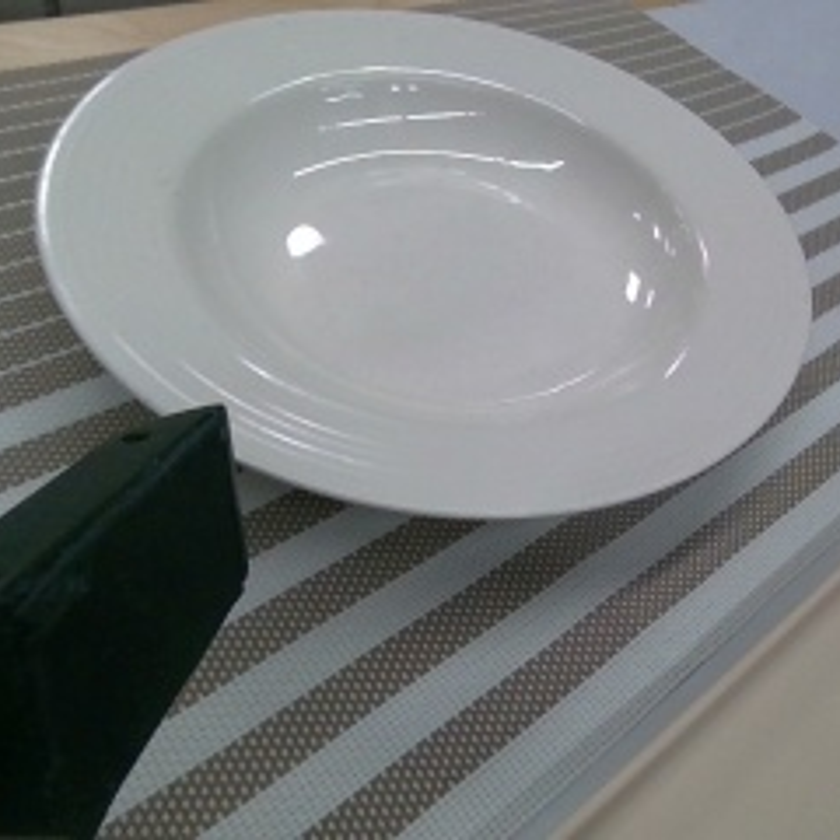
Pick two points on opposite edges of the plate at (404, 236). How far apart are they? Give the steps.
Physical span: about 20.0 cm
Edges: (39, 187), (804, 340)
Span in the image = sqrt((804 - 39)^2 + (340 - 187)^2) = 780 px
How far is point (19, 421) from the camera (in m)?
0.184
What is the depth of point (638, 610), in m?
0.187
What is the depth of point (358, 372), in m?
0.207
